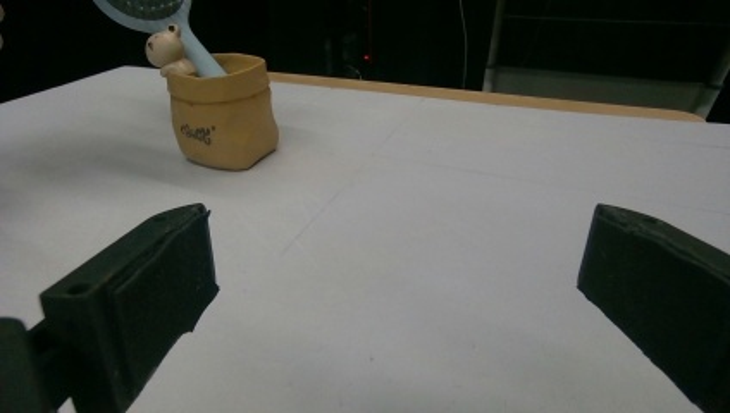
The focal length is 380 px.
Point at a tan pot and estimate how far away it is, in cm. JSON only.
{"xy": [224, 124], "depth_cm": 28.0}
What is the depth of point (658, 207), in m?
0.239
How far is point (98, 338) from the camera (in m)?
0.054
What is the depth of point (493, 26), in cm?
148.6
